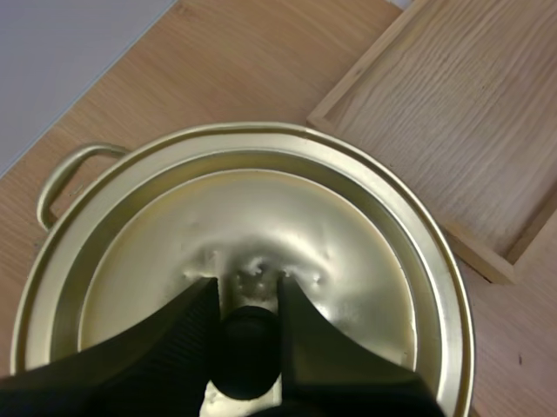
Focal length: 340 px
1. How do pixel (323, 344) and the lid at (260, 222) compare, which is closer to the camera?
Pixel (323, 344).
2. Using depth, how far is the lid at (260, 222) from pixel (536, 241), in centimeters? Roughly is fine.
Around 17 cm.
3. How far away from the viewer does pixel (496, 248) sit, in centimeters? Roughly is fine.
Around 21 cm.
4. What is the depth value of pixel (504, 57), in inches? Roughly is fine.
Around 9 in.
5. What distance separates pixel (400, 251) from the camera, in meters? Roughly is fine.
Around 0.14 m.
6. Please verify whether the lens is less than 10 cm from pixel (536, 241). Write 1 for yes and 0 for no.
0
